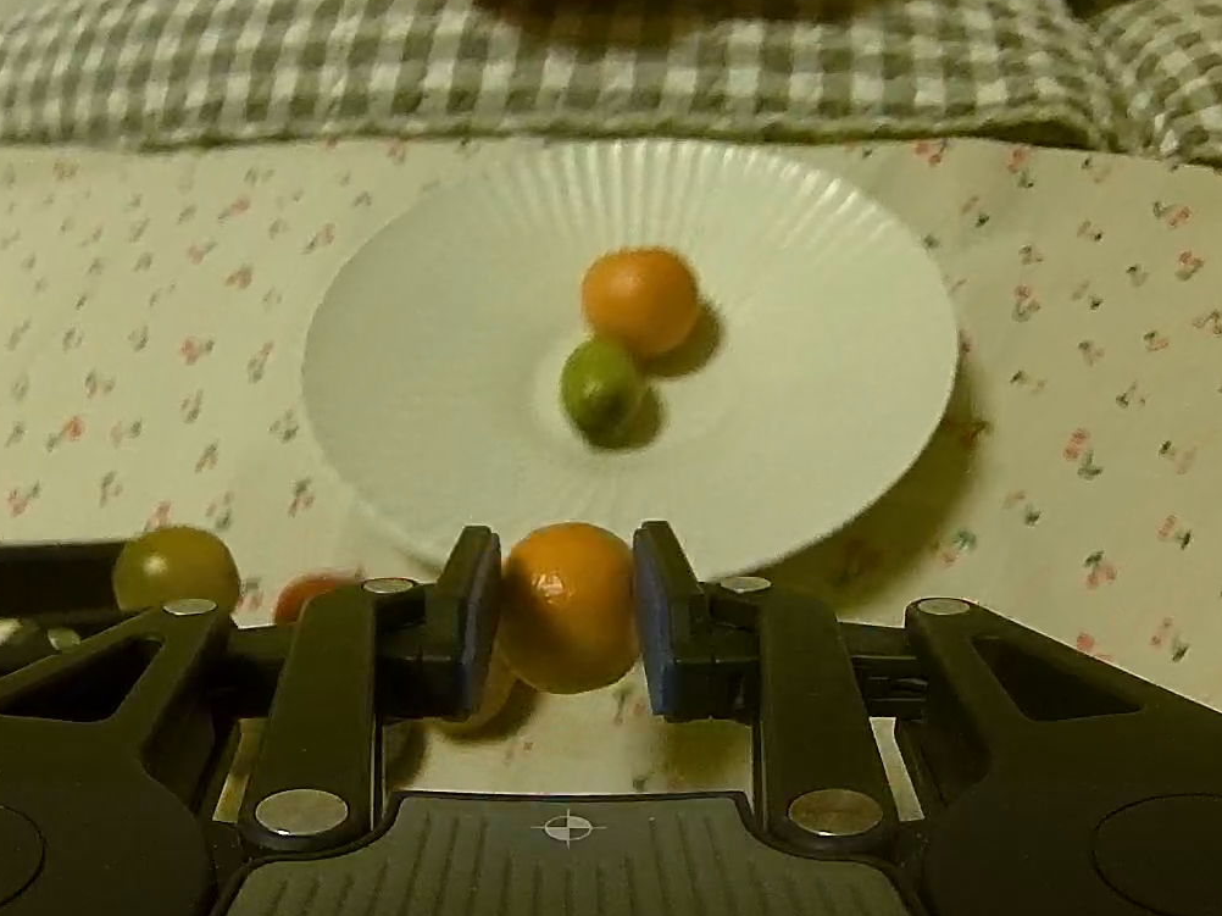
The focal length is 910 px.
how wide the green fruit at pixel (600, 372) is?
27 mm
How far off is the green fruit at pixel (600, 372) from whoever took this picture?
285 mm
dist the orange fruit at pixel (566, 577) to the white plate at pixel (444, 334)?
202 mm
